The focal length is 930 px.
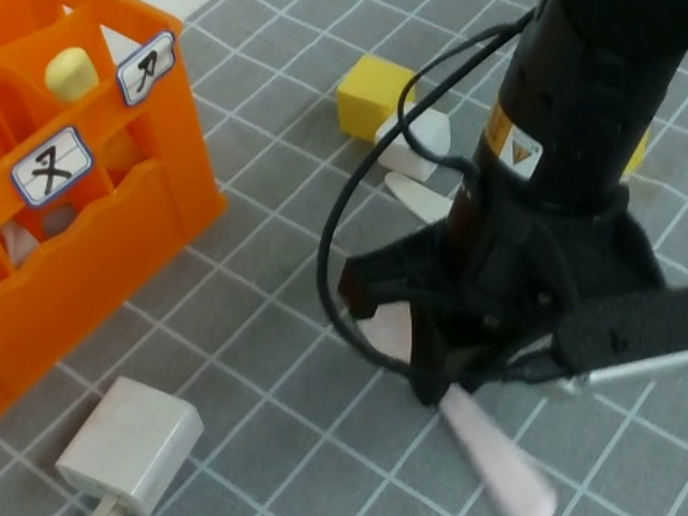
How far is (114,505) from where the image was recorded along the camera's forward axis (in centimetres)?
44.9

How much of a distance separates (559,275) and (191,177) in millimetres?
251

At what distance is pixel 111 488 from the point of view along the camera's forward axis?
0.44 m

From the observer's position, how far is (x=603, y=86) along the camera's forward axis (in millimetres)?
319

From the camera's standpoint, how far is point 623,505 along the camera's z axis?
1.414 feet

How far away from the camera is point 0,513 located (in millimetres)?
464

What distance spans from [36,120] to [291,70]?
0.23 meters

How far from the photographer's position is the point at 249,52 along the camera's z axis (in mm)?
685

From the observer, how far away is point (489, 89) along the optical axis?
63.4 cm

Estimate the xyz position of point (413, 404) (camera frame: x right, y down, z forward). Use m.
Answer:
(0.036, 0.076, 0.478)

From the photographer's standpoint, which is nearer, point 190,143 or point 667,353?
point 667,353

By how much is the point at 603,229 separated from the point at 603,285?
0.02 meters

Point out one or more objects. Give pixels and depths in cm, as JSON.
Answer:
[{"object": "orange cutlery holder", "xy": [41, 286], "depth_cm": 47.8}, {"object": "pink spoon", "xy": [497, 462], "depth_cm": 45.0}]

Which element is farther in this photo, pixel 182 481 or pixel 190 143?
pixel 190 143

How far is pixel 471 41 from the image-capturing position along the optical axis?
2.080 ft

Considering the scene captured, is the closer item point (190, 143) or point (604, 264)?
point (604, 264)

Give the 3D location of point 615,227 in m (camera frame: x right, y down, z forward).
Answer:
(0.109, -0.012, 0.374)

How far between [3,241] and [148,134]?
9.0cm
